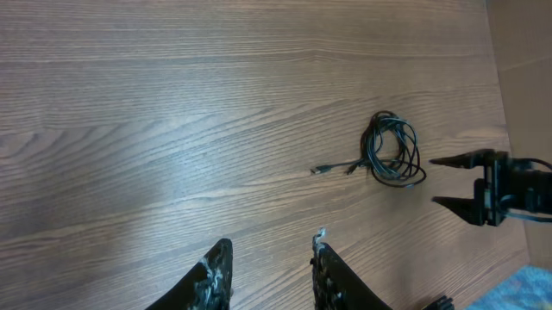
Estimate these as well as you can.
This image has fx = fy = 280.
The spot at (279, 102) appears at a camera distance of 50.4 cm.
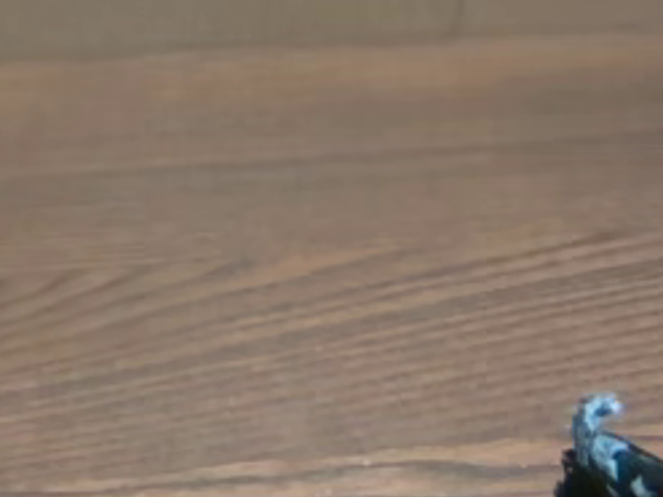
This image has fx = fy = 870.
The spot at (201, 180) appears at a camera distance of 47.3 cm.
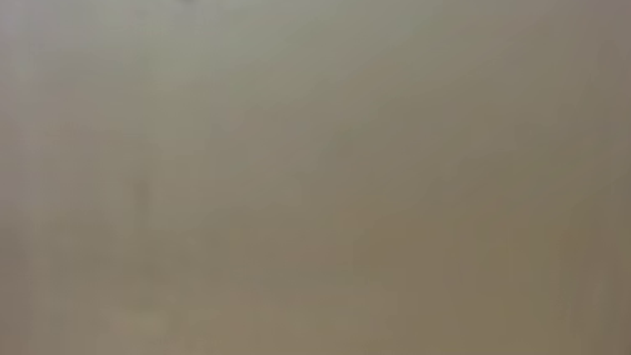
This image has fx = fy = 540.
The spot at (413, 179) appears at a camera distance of 68.1 cm.
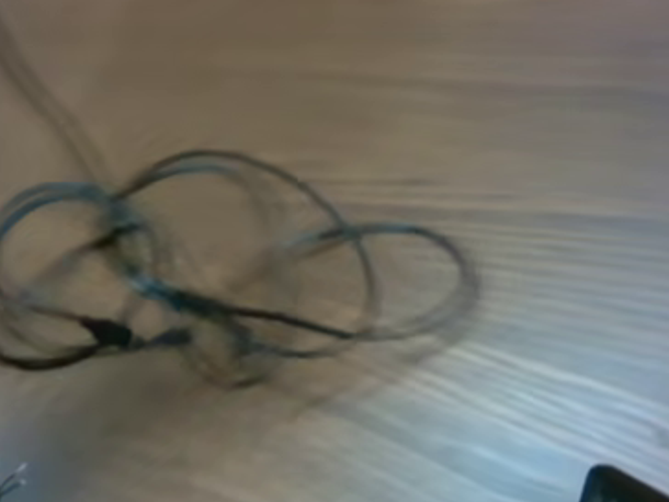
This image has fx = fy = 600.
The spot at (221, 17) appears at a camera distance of 66.4 cm.
